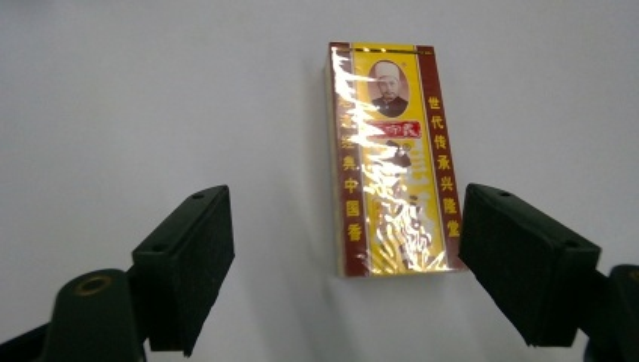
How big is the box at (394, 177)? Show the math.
True size ≈ 12.3 cm
Edges: (384, 44), (402, 273)
Size in pixels = √((402 − 384)² + (273 − 44)²) = 230 px
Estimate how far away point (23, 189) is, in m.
0.16
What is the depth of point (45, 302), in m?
0.15
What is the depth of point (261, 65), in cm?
19.4
